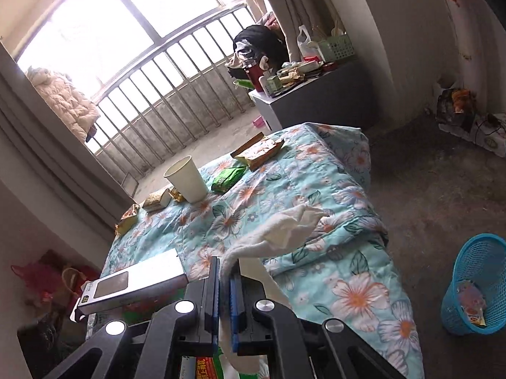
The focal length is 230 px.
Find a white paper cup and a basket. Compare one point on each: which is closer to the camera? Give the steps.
White paper cup: at (182, 174), depth ≈ 44.5 cm
Basket: at (338, 47), depth ≈ 80.1 cm
Compare the depths: 44.5 < 80.1
Closer to the camera: white paper cup
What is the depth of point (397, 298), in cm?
17.1
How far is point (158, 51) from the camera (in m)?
1.737
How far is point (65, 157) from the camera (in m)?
1.139
